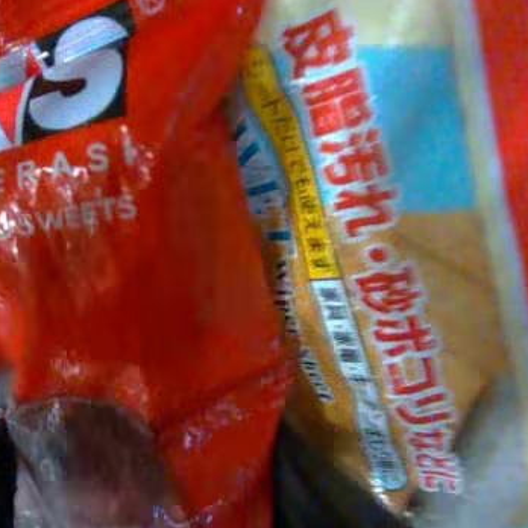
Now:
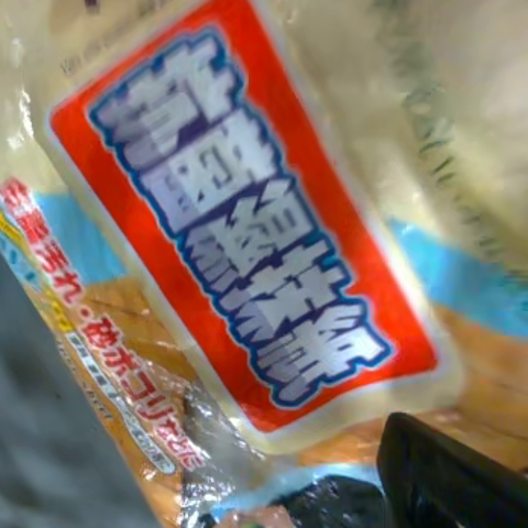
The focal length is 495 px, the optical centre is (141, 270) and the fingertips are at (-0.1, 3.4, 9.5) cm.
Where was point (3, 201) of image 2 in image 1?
[289, 55]
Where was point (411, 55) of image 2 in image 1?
out of view
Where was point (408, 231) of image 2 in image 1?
out of view
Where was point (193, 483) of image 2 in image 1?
[422, 508]
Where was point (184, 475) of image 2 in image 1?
[414, 496]
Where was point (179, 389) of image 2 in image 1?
[474, 390]
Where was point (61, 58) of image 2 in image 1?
out of view
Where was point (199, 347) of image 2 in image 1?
out of view
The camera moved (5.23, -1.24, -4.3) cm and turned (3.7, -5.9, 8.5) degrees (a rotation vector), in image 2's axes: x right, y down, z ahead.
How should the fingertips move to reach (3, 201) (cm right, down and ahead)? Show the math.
In image 1: (289, 55)
Lens distortion: small
Without the rotation = (289, 55) rotated by (-3.7, 5.9, -8.5) degrees = (310, 62)
Disparity in x = 310 - 3 = 307 px
Pixels from centre = 310 - 141 = 169 px
Depth = (focal length × move right - pixels from centre × move ahead) / disparity = (495 × 5.23 - 169 × (-4.3)) / 307 = (2588.85 - (-726.7)) / 307 = 3315.55 / 307 = 10.8 cm
Right of the camera = (x - centre x) × depth / focal length = (3 - 141) × 10.8 / 495 = -3.0 cm
Down from the camera = (y - centre y) × depth / focal length = (201 - 270) × 10.8 / 495 = -1.5 cm
From the fingertips = (right, down, depth) - fingertips = (-3.0, -1.5, 10.8) - (-0.1, 3.4, 9.5) = (-2.9, -4.9, 1.3) cm
Between the fingers? no
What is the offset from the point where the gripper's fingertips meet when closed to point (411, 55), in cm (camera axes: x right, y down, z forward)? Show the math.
In image 1: out of view, so can't triangulate
Estimated depth ≈ 7.7 cm
Right of the camera = (x - centre x) × depth / focal length = (411 - 141) × 7.7 / 495 = 4.2 cm
Down from the camera = (y - centre y) × depth / focal length = (55 - 270) × 7.7 / 495 = -3.3 cm
From the fingertips = (right, down, depth) - fingertips = (4.2, -3.3, 7.7) - (-0.1, 3.4, 9.5) = (4.3, -6.7, -1.8) cm
Between the fingers? no
